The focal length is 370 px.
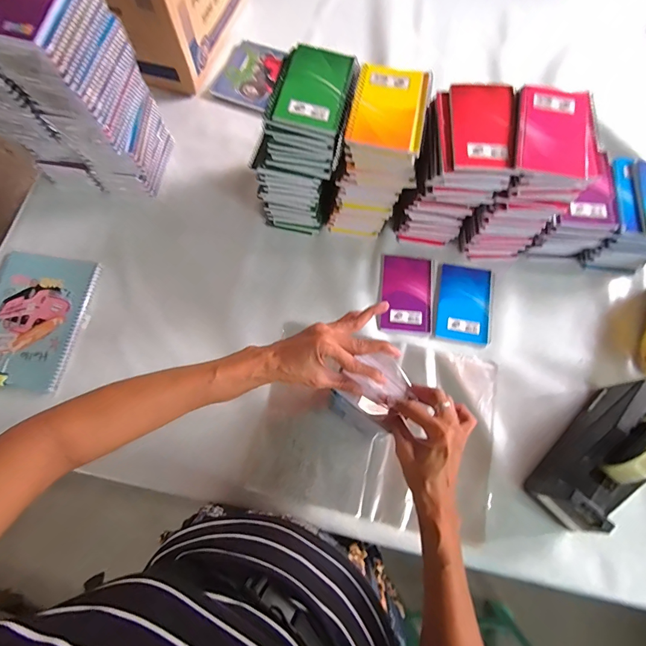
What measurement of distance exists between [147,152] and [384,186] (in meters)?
0.410

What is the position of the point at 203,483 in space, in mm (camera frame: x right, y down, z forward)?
(-168, 226, 527)

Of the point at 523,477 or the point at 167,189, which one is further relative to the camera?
the point at 167,189

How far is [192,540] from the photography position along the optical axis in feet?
1.272

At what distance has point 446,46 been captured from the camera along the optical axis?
79.1cm

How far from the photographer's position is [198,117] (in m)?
0.747

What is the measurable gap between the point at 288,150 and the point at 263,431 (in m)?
0.396

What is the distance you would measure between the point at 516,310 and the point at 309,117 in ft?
1.408

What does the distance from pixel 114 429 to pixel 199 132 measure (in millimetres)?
601

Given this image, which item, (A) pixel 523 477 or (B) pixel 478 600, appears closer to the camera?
(A) pixel 523 477

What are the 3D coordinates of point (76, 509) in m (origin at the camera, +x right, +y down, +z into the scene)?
(-0.836, 0.632, 1.268)

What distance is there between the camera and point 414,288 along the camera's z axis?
0.620 meters

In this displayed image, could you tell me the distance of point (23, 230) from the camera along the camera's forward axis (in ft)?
2.192

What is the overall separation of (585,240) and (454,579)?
1.697 feet

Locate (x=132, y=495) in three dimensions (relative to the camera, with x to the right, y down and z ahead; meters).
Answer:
(-0.680, 0.616, 1.335)

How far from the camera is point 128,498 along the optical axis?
132.6 centimetres

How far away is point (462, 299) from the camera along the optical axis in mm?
616

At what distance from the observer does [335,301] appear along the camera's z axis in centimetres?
61.7

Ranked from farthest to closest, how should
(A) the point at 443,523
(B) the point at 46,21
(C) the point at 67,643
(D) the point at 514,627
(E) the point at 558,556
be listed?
(D) the point at 514,627, (E) the point at 558,556, (B) the point at 46,21, (A) the point at 443,523, (C) the point at 67,643

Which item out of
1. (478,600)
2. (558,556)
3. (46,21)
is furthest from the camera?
(478,600)

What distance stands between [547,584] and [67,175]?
98.5 centimetres

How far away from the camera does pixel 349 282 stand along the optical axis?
630 mm

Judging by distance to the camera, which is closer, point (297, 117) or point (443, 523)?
point (443, 523)
